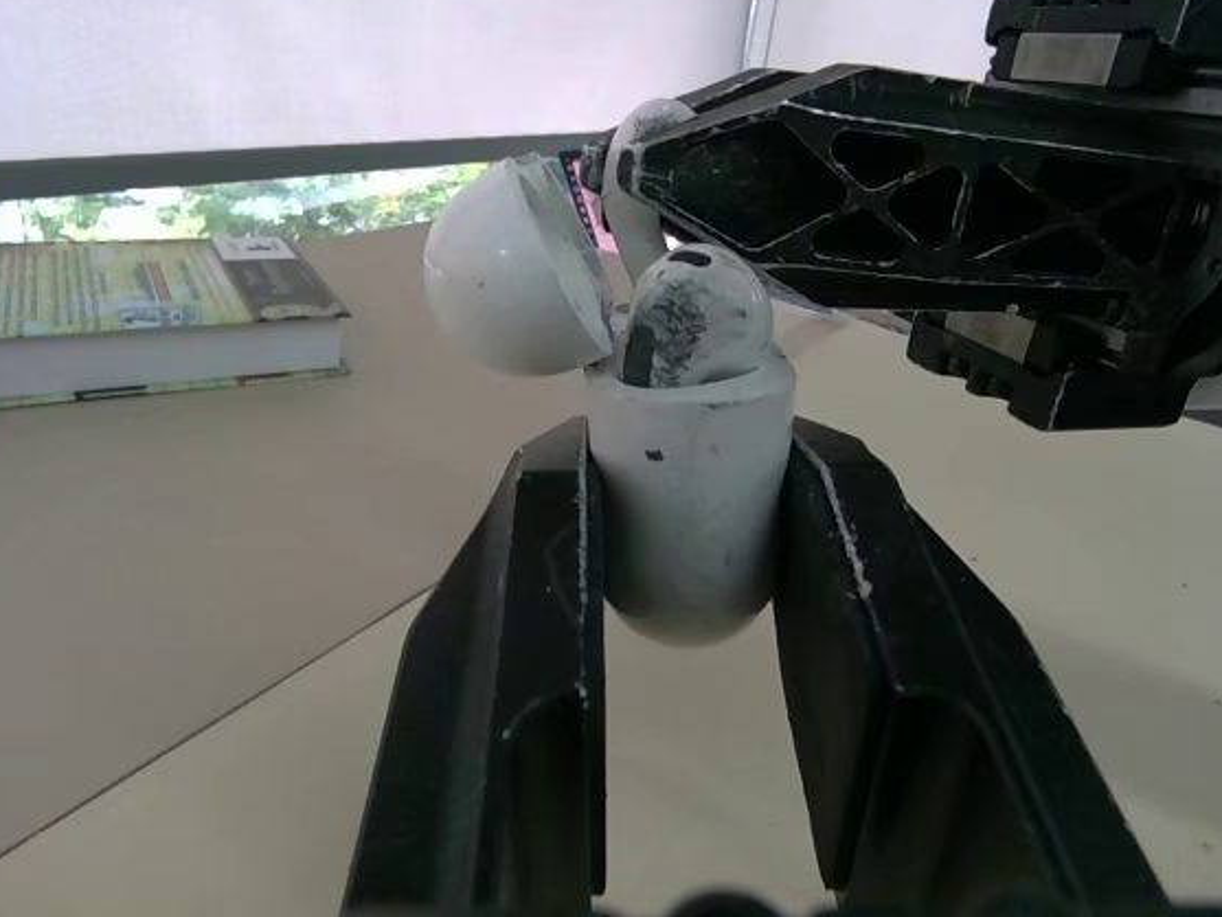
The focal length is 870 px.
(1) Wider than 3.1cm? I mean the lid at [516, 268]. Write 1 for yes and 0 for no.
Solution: 0
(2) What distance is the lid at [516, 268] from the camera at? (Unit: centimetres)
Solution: Roughly 7.7cm
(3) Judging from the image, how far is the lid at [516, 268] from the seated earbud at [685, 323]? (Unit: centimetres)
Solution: Roughly 1.6cm
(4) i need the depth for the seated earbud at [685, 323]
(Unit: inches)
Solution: Roughly 3.1in
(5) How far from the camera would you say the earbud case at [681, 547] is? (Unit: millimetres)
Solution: Roughly 80mm
